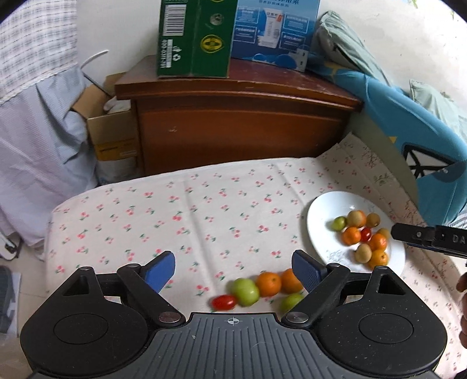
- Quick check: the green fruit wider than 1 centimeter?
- Yes.
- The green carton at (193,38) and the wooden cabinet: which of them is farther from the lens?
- I think the wooden cabinet.
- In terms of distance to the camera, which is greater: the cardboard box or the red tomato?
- My answer is the cardboard box.
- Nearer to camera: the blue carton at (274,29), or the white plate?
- The white plate is nearer.
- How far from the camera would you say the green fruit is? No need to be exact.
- Estimated at 23 centimeters.
